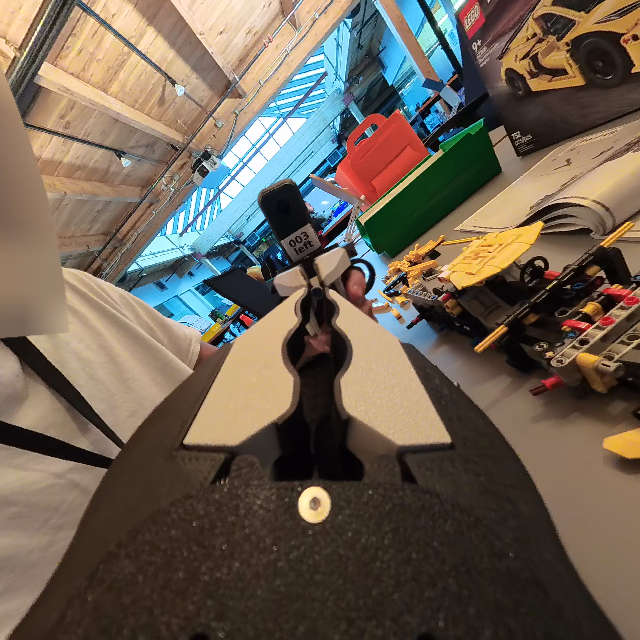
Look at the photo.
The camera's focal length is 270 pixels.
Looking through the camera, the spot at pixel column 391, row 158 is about 101.5 cm away.
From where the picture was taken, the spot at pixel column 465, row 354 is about 23.3 cm away.
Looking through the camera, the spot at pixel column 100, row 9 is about 235.1 cm away.
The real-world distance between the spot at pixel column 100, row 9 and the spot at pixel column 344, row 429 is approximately 405.6 cm.
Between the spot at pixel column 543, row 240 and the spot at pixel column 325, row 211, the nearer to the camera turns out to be the spot at pixel column 543, row 240.
